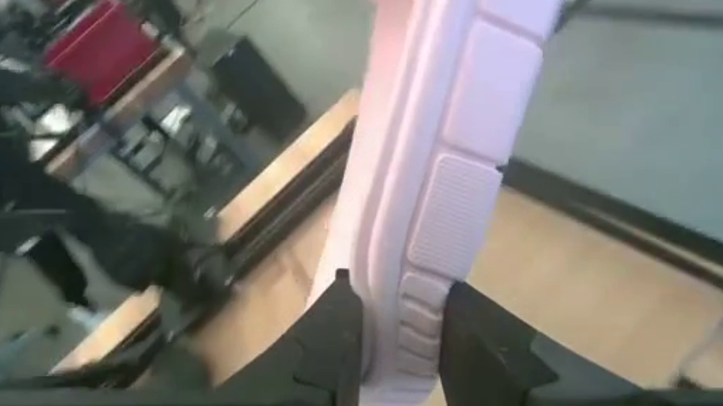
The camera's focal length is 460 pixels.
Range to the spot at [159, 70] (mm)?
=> 1614
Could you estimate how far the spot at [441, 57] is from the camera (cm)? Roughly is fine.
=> 9
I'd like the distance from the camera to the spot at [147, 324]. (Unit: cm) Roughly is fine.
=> 64
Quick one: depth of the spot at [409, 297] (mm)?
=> 93
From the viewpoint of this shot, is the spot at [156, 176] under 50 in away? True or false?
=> false
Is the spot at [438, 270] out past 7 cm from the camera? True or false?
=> true
